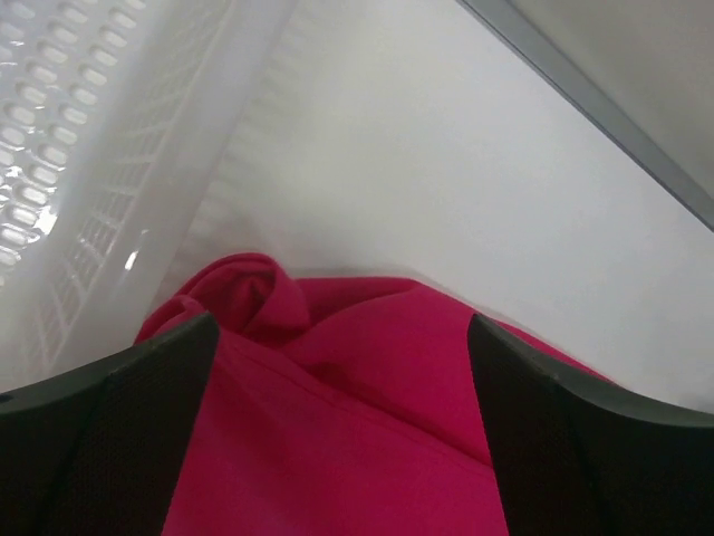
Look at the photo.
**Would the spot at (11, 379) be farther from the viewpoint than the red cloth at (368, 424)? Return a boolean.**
false

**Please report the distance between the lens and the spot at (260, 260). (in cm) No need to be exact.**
about 23 cm

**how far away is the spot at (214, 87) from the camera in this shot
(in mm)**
about 128 mm

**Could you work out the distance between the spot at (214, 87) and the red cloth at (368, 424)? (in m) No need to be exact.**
about 0.20 m

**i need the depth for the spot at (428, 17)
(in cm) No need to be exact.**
about 26 cm

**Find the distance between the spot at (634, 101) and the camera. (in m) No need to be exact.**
about 0.34 m

